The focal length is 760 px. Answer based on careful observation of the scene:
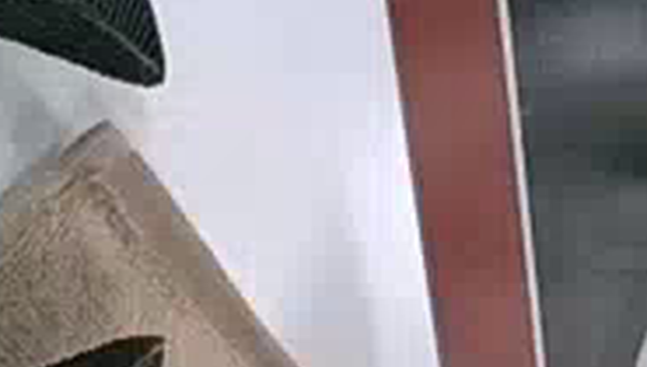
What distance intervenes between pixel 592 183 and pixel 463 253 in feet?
6.20

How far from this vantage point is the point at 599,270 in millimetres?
4092

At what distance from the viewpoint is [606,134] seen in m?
4.31

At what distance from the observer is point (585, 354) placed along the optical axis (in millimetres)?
3806

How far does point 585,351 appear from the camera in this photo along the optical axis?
3.81 m

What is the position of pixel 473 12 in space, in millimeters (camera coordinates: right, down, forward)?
(515, -584, 2556)

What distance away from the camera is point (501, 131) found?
2785mm

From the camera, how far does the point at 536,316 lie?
3.12 metres

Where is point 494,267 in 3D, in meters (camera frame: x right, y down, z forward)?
(0.624, 0.306, 2.690)

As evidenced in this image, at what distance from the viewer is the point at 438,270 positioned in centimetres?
227.8

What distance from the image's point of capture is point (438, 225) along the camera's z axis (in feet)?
7.49

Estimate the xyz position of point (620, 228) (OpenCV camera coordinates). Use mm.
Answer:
(1888, 288, 4599)

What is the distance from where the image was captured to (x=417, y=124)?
7.132 ft
